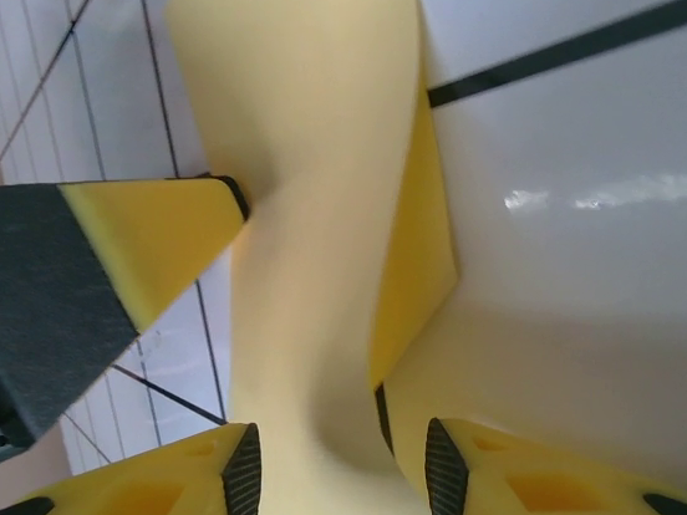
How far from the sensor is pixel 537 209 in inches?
3.34

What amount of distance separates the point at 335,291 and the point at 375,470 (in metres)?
0.05

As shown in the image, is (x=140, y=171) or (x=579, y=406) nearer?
(x=579, y=406)

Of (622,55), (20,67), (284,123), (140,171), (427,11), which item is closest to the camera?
(622,55)

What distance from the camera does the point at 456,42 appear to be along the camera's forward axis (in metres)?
0.09

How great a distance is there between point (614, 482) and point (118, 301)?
0.314ft

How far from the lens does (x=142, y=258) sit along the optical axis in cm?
10.8

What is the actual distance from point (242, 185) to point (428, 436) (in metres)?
0.10

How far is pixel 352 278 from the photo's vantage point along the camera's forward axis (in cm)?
12.4

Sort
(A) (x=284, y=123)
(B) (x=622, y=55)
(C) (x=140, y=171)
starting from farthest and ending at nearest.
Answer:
1. (C) (x=140, y=171)
2. (A) (x=284, y=123)
3. (B) (x=622, y=55)

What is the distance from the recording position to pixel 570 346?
0.278 feet

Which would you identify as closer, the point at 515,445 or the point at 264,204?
the point at 515,445

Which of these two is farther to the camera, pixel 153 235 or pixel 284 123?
pixel 284 123

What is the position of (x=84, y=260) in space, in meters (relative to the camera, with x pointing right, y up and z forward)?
(-0.054, -0.001, 0.101)

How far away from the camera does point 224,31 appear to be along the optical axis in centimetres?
14.7

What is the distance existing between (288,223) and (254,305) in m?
0.04

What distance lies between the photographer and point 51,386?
10.4 cm

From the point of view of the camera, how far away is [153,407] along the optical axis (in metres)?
0.28

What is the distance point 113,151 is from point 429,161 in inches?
7.98

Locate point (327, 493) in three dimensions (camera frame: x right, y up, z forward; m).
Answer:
(-0.005, -0.074, 0.152)

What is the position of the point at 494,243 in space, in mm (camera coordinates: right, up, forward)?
(28, 3, 92)

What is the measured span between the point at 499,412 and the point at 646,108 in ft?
0.20

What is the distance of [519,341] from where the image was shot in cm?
9.2
